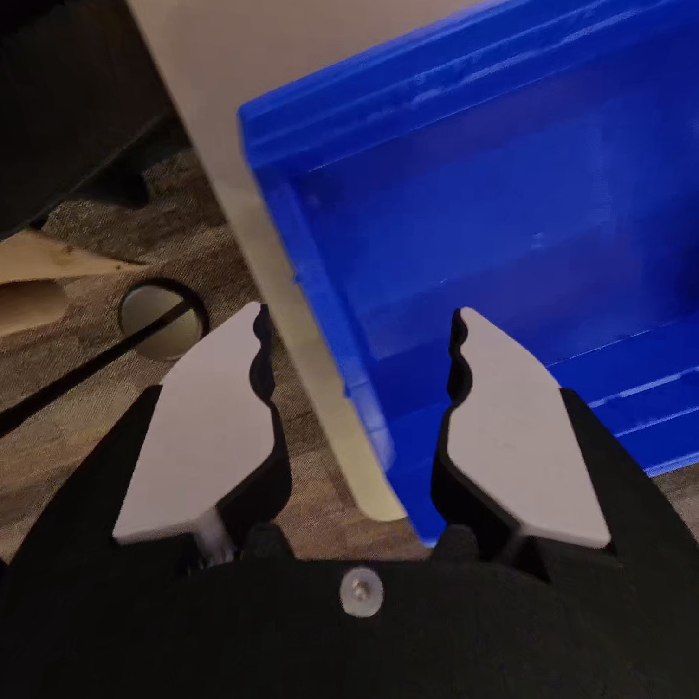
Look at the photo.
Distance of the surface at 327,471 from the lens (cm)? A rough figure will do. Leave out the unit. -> 129
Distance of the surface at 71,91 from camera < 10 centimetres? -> No.
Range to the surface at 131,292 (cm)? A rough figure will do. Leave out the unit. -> 102
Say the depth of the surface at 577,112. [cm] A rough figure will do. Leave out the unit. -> 21
